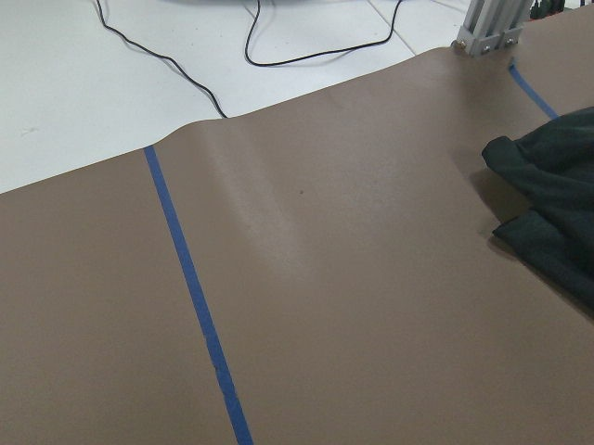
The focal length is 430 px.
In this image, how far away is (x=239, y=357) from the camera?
33.1 centimetres

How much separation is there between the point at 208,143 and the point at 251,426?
26.9 cm

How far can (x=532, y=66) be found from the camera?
48.3cm

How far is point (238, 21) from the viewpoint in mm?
709

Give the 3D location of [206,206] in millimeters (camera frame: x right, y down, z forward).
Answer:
(-85, -17, 402)

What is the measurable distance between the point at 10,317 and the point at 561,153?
498 mm

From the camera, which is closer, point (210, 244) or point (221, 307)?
point (221, 307)

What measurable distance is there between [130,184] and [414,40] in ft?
1.64

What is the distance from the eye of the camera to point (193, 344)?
338 millimetres

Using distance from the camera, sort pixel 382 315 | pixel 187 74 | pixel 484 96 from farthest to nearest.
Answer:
pixel 187 74 > pixel 484 96 > pixel 382 315

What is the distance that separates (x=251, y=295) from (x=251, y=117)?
200 millimetres

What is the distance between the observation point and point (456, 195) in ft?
1.32

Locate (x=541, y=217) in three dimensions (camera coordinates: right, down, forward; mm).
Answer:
(210, -7, 372)

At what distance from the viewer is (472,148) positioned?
428mm

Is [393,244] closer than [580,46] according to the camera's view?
Yes

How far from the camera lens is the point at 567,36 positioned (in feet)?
1.67

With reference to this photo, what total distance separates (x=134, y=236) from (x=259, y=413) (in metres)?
0.19

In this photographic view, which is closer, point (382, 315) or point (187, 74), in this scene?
point (382, 315)

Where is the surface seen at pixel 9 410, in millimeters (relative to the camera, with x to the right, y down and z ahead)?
(-213, 137, 317)

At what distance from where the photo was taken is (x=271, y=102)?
2.016 feet

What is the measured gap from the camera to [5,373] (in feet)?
1.08

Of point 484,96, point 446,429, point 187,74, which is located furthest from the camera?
point 187,74

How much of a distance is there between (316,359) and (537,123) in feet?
1.08
